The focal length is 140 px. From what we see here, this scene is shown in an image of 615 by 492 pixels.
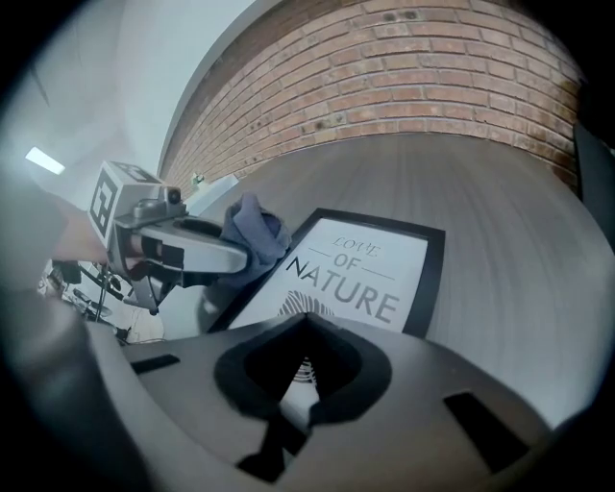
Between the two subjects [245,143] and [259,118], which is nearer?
[259,118]

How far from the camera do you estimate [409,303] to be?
0.088 metres

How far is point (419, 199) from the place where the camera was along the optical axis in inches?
6.39

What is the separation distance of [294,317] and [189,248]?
100mm

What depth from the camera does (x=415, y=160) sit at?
23.8 centimetres

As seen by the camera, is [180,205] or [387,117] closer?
[180,205]

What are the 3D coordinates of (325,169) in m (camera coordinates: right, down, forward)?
(0.049, -0.187, 0.341)

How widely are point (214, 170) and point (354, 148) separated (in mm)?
1331

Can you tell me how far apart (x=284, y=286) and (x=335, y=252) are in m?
0.061

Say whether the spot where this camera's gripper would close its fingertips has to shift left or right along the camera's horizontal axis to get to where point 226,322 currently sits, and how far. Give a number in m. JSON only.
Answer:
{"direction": "left", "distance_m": 0.073}

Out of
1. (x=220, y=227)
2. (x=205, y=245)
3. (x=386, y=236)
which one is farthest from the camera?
(x=220, y=227)

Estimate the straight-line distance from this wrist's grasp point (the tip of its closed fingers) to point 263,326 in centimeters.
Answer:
3.0

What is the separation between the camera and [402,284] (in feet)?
0.325

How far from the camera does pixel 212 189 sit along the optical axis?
0.949 meters

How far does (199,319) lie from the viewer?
150 millimetres

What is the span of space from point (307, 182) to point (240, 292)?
272 millimetres

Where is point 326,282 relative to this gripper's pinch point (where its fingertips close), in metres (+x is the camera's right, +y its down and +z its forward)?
(0.025, -0.018, 0.019)

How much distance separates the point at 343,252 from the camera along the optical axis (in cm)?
14.1

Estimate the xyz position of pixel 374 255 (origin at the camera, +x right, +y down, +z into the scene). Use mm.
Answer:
(63, 11, 126)

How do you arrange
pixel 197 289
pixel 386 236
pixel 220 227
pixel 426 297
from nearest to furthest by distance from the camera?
pixel 426 297 < pixel 386 236 < pixel 220 227 < pixel 197 289

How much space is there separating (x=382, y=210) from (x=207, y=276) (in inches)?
8.84

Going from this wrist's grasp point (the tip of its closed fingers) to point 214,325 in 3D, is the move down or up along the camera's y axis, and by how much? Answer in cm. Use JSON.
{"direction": "down", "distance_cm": 3.4}

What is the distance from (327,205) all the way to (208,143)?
4.433ft

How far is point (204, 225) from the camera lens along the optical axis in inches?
6.07

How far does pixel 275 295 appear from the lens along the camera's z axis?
0.435ft

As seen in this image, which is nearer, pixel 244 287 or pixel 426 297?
pixel 426 297

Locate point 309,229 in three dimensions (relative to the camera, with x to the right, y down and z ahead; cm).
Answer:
(0.5, -1.8, 18.2)
